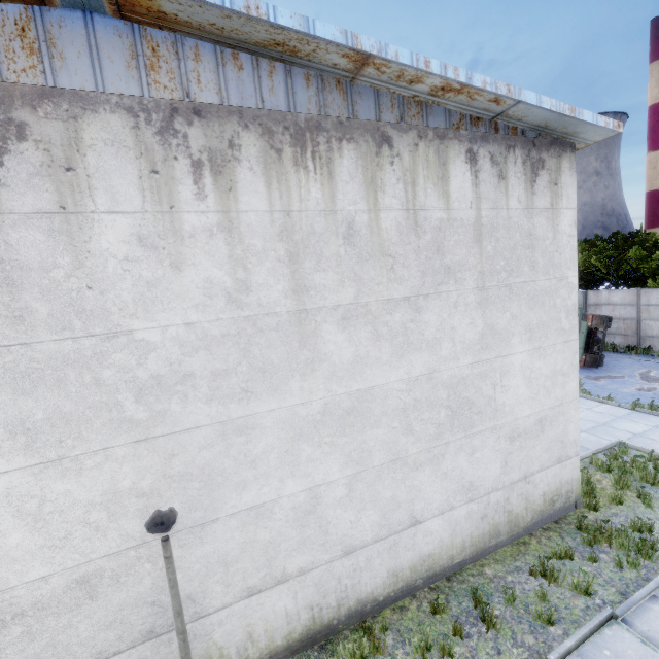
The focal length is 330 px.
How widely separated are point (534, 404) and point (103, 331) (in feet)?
25.0

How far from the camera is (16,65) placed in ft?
11.2

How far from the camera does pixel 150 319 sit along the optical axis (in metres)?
4.04

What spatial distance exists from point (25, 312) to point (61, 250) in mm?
769

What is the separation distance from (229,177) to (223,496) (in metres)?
4.28

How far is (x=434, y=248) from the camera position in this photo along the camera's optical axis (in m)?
5.55

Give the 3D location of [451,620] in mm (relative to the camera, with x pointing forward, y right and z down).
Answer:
(5402, 2001, 4769)

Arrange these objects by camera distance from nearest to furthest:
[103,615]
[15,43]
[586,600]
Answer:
1. [15,43]
2. [103,615]
3. [586,600]

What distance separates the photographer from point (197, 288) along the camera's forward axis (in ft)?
13.8

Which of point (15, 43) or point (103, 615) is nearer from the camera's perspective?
point (15, 43)

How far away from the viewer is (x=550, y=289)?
22.0 ft

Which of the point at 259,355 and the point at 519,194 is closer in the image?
the point at 259,355

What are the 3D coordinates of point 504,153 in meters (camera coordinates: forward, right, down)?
(5.99, 3.17, -3.19)

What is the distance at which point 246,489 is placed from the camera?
183 inches

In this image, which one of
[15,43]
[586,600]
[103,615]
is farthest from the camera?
[586,600]

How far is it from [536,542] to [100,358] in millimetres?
8547

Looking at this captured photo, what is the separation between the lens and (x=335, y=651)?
4754 millimetres

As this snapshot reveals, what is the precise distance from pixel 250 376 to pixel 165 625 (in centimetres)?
345

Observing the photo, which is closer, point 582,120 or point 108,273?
point 108,273

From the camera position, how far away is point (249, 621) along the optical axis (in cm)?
480

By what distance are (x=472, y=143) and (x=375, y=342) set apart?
386 cm

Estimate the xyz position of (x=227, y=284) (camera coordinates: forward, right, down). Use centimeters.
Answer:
(435, -135, -59)

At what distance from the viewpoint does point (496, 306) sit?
6188mm
